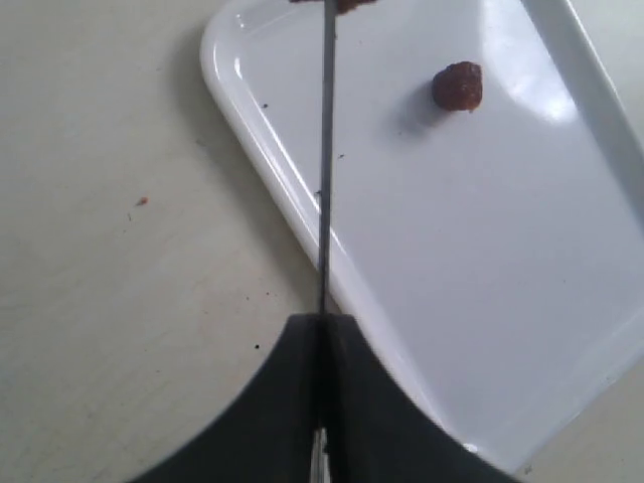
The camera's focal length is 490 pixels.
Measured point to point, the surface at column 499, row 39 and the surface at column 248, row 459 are ten inches apart.
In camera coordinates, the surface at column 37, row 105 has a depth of eight inches.
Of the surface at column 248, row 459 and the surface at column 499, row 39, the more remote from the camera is the surface at column 499, row 39.
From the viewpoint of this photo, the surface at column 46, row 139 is eight inches away.
